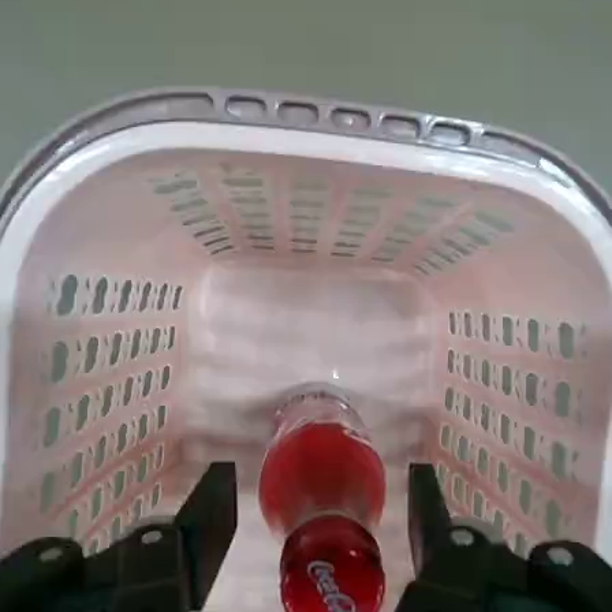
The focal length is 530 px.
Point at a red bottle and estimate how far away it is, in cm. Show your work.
Location: (324, 478)
Edge pixels: (262, 510), (381, 510)
Span in pixels = 381 - 262 = 119 px
Physical span ≈ 4.2 cm
Depth = focal length * physical span / span in pixels = 530 * 4.2 / 119 = 18.7 cm
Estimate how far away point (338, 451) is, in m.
0.19
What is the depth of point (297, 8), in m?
0.31
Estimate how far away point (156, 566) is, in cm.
9.5
